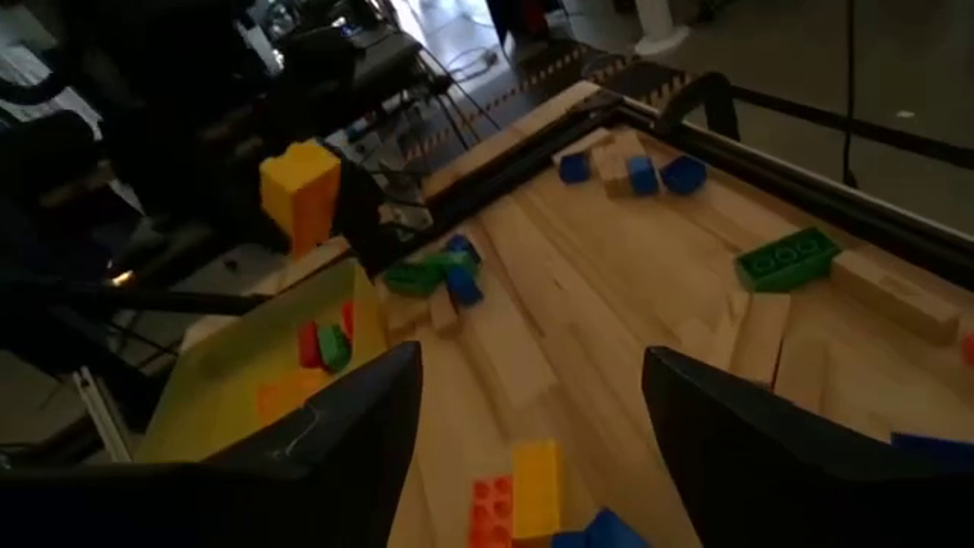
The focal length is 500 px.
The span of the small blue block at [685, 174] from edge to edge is 40 millimeters.
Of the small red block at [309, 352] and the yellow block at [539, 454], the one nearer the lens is the yellow block.
